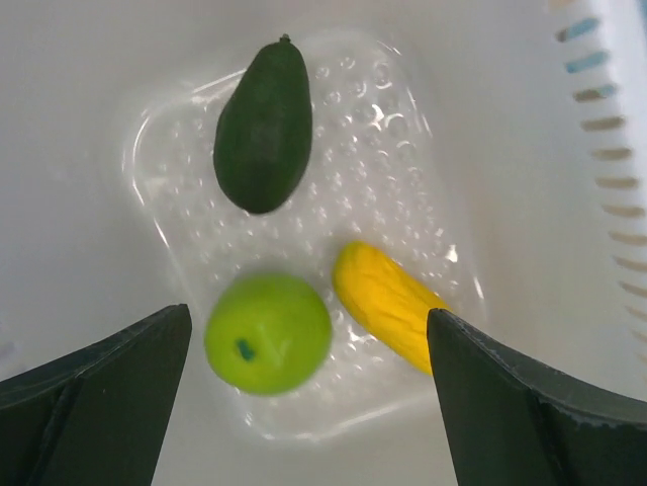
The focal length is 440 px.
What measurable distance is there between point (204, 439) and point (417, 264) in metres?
0.214

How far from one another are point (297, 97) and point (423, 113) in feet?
0.306

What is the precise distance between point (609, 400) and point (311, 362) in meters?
0.205

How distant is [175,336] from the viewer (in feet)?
0.437

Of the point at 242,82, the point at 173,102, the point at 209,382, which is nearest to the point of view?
the point at 242,82

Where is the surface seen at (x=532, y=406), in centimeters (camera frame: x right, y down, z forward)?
(3.6, 2.8, 7.4)

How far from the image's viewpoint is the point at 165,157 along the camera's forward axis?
29.7 centimetres

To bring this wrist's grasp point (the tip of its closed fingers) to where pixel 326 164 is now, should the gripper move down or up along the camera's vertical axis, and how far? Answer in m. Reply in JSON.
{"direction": "up", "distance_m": 0.079}

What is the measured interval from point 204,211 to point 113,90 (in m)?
0.097

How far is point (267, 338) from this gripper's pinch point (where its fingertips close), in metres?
0.112

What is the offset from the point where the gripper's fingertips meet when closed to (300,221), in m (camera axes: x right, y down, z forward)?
(-0.010, -0.041, 0.158)

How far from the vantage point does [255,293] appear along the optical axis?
0.261 metres

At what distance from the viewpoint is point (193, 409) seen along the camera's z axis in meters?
0.339

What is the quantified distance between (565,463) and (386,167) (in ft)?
0.817

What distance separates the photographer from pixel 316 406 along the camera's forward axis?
1.115 feet

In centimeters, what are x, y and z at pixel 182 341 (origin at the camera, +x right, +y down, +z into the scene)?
(-4.6, 3.2, 14.1)

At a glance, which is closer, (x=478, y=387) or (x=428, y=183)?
(x=478, y=387)

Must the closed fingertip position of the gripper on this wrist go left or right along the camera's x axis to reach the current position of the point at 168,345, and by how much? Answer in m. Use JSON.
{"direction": "left", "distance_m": 0.040}

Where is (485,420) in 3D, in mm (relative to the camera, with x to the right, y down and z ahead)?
(36, 39, 95)

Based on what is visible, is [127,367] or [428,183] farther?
[428,183]

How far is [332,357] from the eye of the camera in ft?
1.083

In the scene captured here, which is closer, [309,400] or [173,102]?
[173,102]

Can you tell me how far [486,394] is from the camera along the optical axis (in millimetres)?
94

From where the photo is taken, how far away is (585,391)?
8.2 cm

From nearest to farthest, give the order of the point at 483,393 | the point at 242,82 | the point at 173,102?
the point at 483,393 → the point at 242,82 → the point at 173,102

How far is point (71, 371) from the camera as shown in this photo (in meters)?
0.088

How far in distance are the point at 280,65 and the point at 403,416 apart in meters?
0.271
